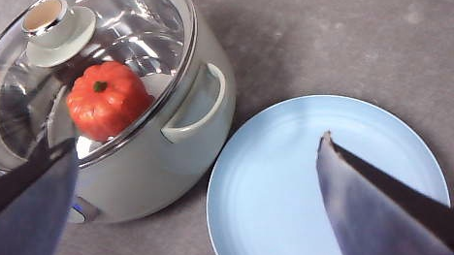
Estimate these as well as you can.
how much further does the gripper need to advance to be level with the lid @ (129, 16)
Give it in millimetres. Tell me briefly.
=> Looks like 370 mm.
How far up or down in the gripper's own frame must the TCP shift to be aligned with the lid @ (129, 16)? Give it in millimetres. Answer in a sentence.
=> Move 57 mm down.
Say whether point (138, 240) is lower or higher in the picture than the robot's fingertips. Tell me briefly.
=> In the picture, point (138, 240) appears lower than the robot's fingertips.
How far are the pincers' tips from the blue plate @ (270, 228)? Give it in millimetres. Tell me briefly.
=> 55 mm.
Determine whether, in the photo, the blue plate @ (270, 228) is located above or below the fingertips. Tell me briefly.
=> The blue plate @ (270, 228) appears below the fingertips in the photo.
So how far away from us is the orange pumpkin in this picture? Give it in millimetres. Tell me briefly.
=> Close to 409 mm.
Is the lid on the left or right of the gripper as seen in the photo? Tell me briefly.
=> Easy: left.
